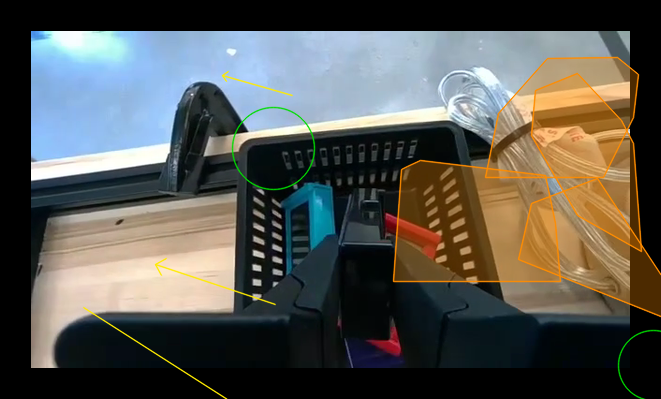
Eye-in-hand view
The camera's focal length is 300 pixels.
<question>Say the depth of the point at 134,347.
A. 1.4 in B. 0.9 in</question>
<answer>A</answer>
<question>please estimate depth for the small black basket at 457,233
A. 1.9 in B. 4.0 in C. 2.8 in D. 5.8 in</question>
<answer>D</answer>
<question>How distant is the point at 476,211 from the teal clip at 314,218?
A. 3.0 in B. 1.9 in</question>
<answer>A</answer>
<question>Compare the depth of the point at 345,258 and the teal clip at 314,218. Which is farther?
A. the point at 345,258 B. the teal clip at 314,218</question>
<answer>B</answer>
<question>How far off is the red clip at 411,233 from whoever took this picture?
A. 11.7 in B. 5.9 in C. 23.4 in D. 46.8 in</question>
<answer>B</answer>
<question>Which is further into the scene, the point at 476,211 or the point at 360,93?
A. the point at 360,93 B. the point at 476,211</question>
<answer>A</answer>
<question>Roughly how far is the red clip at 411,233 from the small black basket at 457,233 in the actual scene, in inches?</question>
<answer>0.9 in</answer>
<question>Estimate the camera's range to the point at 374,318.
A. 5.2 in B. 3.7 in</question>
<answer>B</answer>
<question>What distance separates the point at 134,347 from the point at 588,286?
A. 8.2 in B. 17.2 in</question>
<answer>A</answer>
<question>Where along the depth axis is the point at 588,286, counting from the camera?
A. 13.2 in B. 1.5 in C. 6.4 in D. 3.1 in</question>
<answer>C</answer>
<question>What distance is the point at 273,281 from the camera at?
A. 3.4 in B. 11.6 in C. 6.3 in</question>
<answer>C</answer>
